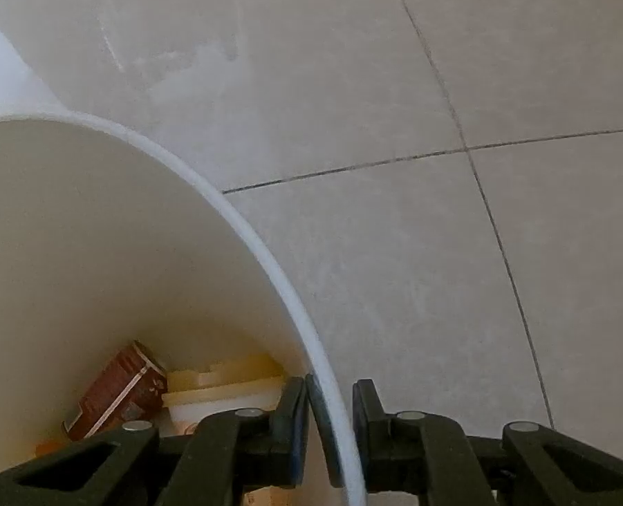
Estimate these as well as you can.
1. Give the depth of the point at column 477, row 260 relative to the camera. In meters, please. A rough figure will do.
0.37 m
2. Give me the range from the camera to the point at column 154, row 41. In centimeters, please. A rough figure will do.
47 cm
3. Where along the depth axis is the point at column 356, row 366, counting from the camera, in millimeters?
344 mm
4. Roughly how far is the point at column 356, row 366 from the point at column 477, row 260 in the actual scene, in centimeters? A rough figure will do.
12 cm
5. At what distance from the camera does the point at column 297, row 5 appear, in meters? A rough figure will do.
0.47 m
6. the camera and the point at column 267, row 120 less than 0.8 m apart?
yep
